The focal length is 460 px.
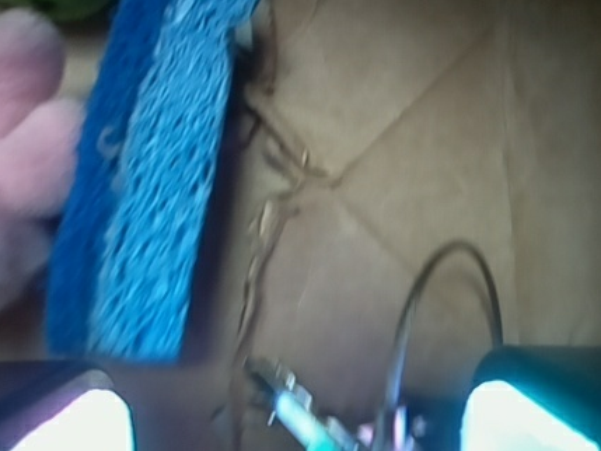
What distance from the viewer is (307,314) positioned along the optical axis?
0.098m

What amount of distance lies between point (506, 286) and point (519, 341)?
0.039 ft

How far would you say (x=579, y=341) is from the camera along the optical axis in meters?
0.094

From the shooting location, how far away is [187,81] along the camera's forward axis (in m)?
0.072

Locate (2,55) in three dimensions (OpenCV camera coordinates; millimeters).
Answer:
(-49, -28, 71)

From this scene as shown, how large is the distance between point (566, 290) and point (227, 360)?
2.85 inches

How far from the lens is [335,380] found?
0.096 metres

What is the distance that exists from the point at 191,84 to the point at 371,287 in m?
0.056

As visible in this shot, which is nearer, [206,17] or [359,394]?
[206,17]

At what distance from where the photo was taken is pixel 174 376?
9.4 cm

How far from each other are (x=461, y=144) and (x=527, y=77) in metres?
0.021

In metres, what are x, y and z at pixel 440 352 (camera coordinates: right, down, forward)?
(0.030, 0.027, 0.099)

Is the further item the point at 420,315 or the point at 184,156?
the point at 420,315

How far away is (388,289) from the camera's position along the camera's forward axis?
10.0cm

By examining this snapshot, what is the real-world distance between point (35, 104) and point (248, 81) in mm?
41

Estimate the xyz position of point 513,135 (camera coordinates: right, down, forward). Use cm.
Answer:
(4.8, -2.0, 10.3)

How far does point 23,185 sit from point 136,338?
0.102 ft

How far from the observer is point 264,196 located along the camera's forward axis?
99 mm

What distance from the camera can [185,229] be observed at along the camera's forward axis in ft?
0.239

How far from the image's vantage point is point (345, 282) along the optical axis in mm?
99
